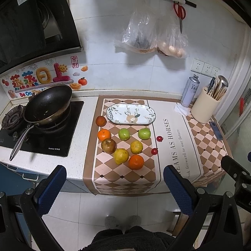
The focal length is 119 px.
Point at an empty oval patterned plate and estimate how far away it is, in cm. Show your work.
Pixel: (130, 114)
Endpoints: (105, 113), (155, 114)
Size in pixels = √((155 − 105)² + (114 − 113)²) = 50 px
Actual size ≈ 28.6 cm
Depth = focal length × actual size / size in pixels = 119 × 28.6 / 50 = 68.1 cm
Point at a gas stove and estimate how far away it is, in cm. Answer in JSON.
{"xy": [40, 133], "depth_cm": 60.8}
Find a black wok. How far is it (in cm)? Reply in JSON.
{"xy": [47, 104], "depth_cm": 65.9}
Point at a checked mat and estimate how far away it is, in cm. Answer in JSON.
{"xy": [105, 179], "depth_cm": 46.1}
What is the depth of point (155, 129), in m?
0.615
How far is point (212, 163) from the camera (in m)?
0.465
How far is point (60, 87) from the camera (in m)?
0.648
